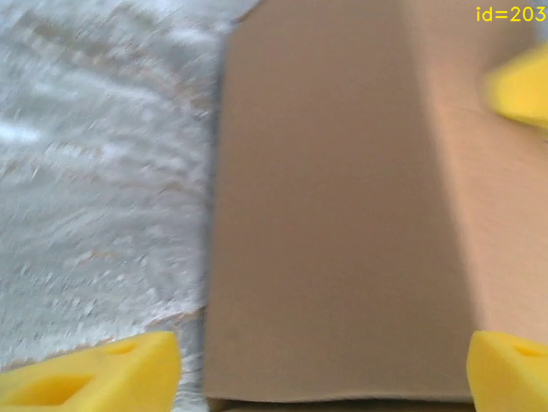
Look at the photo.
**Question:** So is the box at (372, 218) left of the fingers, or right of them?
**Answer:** right

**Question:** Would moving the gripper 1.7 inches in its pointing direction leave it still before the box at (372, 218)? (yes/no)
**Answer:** Yes

